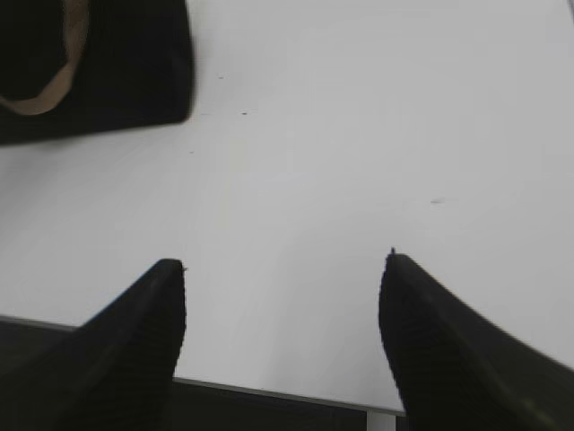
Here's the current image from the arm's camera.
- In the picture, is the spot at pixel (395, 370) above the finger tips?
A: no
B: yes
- A
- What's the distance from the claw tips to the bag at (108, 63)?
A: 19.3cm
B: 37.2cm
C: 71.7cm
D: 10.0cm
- B
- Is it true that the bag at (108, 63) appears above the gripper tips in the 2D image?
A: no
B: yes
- B
